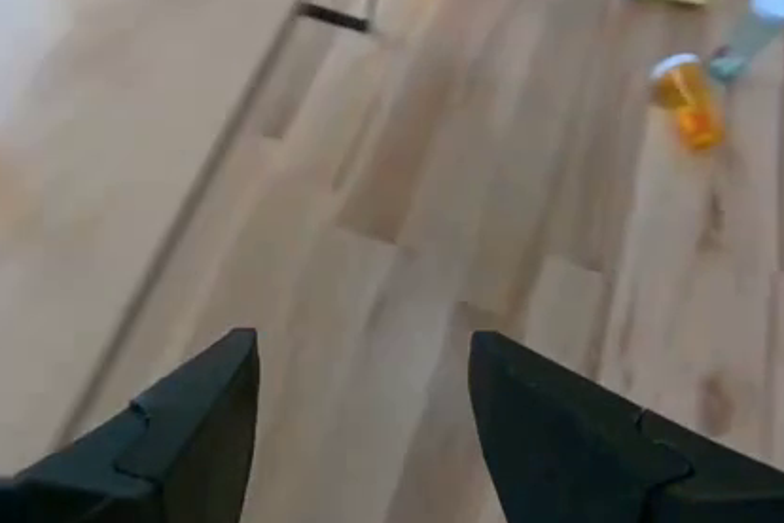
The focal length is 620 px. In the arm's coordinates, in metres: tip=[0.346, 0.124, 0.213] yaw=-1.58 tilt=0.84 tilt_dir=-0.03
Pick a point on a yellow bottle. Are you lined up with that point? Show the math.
Yellow bottle: at (680, 78)
Going straight down, the gripper lands at: (331, 501)
Gap right in the picture: about 0.238 m
Gap up in the picture: about 0.262 m
Picture right, in the arm's axes = (cos(yaw), sin(yaw)) = (cos(-1.58), sin(-1.58)) = (-0.009, -1.000)
Picture up, in the arm's axes = (-sin(yaw), cos(yaw)) = (1.000, -0.009)
Move = gap right * picture right + gap up * picture up = 0.238 * (-0.009, -1.000) + 0.262 * (1.000, -0.009) = (0.260, -0.240) m
Target = tip + move = (0.346, 0.124) + (0.260, -0.240) = (0.606, -0.116) m
Distance to move = sqrt(0.260^2 + (-0.240)^2) = 0.354 m
Lined up (within 0.02 m)? 0.354 >= 0.02, so no
